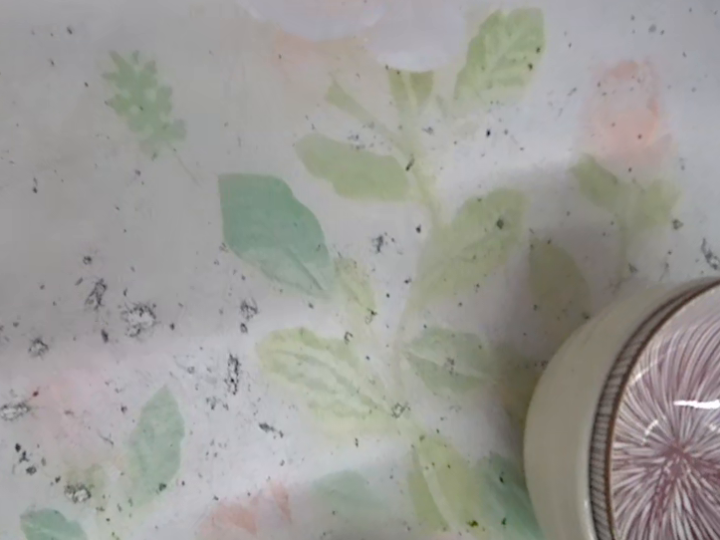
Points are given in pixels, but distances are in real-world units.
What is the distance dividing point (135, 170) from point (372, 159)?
0.09 metres

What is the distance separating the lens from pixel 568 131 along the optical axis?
29.2cm

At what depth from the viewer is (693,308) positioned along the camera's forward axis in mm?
223

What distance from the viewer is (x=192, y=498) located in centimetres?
21.8

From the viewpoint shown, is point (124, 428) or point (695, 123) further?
point (695, 123)

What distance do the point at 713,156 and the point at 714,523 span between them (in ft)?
0.48

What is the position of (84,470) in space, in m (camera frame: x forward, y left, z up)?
(0.204, 0.090, -0.061)

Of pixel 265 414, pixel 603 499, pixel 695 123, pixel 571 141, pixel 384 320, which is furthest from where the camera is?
pixel 695 123

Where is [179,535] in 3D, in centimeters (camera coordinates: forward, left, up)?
(21.5, 6.1, -8.3)

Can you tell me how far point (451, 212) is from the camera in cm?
26.7

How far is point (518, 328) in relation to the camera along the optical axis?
0.899ft

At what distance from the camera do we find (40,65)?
0.21 m

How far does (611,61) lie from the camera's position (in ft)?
0.99

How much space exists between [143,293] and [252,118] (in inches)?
2.75

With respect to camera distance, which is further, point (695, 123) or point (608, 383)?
point (695, 123)

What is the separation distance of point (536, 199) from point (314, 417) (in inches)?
4.80

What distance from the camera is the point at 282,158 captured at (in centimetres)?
24.1

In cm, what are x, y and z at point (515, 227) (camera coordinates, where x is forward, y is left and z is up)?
(27.7, -5.8, 1.5)

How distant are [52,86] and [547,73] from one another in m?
0.19

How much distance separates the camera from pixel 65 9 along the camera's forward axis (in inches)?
8.50

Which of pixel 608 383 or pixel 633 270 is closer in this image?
pixel 608 383

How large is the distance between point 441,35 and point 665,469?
17.0cm

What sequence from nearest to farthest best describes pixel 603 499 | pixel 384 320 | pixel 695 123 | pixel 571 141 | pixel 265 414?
pixel 603 499
pixel 265 414
pixel 384 320
pixel 571 141
pixel 695 123
